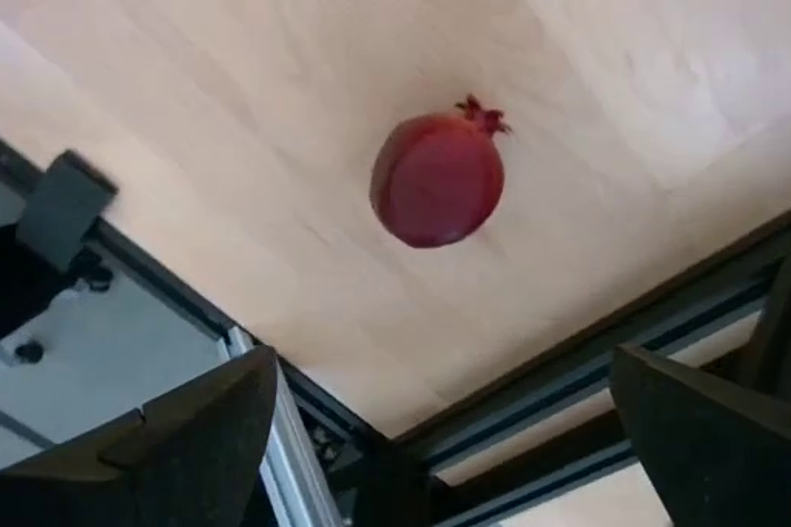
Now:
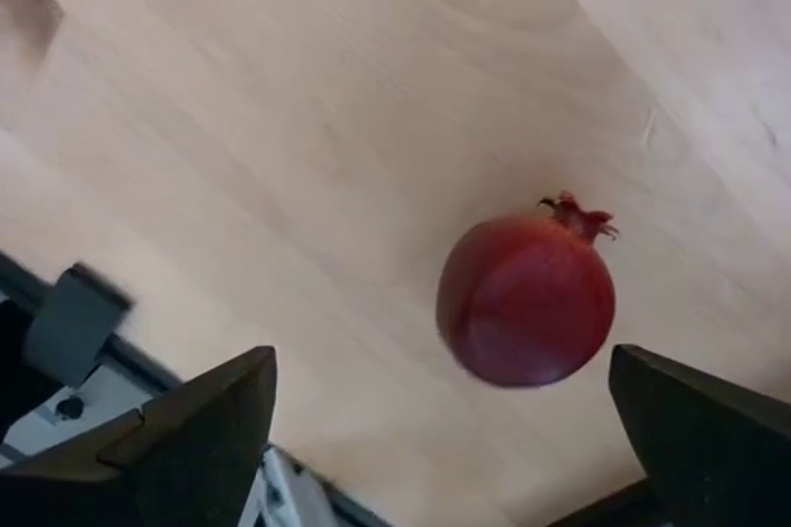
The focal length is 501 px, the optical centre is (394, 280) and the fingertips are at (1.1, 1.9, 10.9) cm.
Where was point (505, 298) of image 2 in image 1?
[418, 172]
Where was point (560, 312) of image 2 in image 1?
[460, 183]
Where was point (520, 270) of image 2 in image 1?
[431, 150]
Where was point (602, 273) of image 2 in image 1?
[495, 157]
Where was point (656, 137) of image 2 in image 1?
[542, 55]
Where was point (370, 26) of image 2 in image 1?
out of view
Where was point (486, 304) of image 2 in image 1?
[403, 176]
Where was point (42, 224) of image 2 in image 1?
[37, 112]
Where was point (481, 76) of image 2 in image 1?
[417, 3]
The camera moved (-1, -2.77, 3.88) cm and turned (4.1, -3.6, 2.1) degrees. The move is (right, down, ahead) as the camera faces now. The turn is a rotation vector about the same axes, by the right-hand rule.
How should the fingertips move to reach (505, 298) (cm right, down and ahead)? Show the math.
Same point in image 1: (418, 172)
Lens distortion: small
Without the rotation = (418, 172) rotated by (-4.1, 3.6, -2.1) degrees = (446, 207)
Parallax in y = 207 − 298 = -91 px
Pixels from centre = 207 − 280 = -73 px
Depth = (focal length × move down − pixels from centre × move ahead) ÷ parallax = (501 × (-2.77) − (-73) × 3.88) ÷ (-91) = (-1387.77 − (-283.24)) ÷ (-91) = -1104.53 ÷ (-91) = 12.1 cm
Right of the camera = (x − centre x) × depth ÷ focal length = (505 − 394) × 12.1 ÷ 501 = 2.7 cm
Down from the camera = (y − centre y) × depth ÷ focal length = (298 − 280) × 12.1 ÷ 501 = 0.4 cm
From the fingertips = (right, down, depth) − fingertips = (2.7, 0.4, 12.1) − (1.1, 1.9, 10.9) = (1.6, -1.5, 1.2) cm
Between the fingers? no
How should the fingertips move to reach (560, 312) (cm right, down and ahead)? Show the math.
Same point in image 1: (460, 183)
Lens distortion: small
Without the rotation = (460, 183) rotated by (-4.1, 3.6, -2.1) degrees = (488, 216)
Parallax in y = 216 − 312 = -96 px
Pixels from centre = 216 − 280 = -64 px
Depth = (focal length × move down − pixels from centre × move ahead) ÷ parallax = (501 × (-2.77) − (-64) × 3.88) ÷ (-96) = (-1387.77 − (-248.32)) ÷ (-96) = -1139.45 ÷ (-96) = 11.9 cm
Right of the camera = (x − centre x) × depth ÷ focal length = (560 − 394) × 11.9 ÷ 501 = 3.9 cm
Down from the camera = (y − centre y) × depth ÷ focal length = (312 − 280) × 11.9 ÷ 501 = 0.8 cm
From the fingertips = (right, down, depth) − fingertips = (3.9, 0.8, 11.9) − (1.1, 1.9, 10.9) = (2.8, -1.1, 1.0) cm
Between the fingers? maybe
